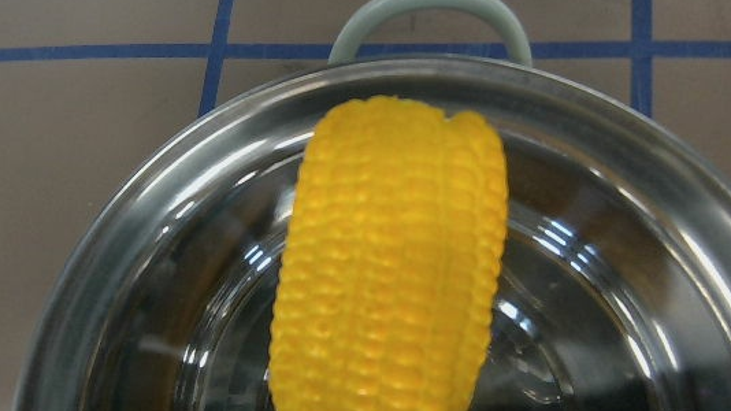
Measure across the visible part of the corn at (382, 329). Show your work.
Physical span ≈ 4.7 cm
Edges: (274, 313), (487, 345)
Span in pixels = √((487 - 274)² + (345 - 313)²) = 215 px
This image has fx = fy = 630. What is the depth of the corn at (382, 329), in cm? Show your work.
Distance = focal length × physical span / span in pixels = 630 × 4.7 / 215 = 13.8 cm
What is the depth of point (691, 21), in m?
0.326
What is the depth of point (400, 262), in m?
0.132
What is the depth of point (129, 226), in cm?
22.7
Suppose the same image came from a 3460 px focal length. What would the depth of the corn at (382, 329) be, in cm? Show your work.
Distance = focal length × physical span / span in pixels = 3460 × 4.7 / 215 = 75.6 cm
